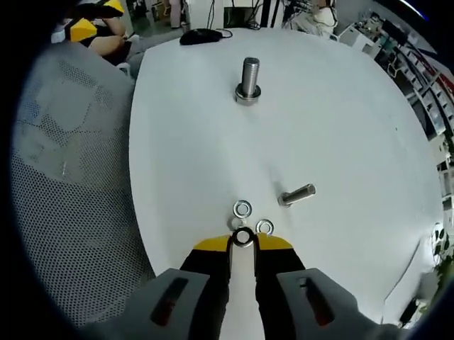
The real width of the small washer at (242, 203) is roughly 2 cm.
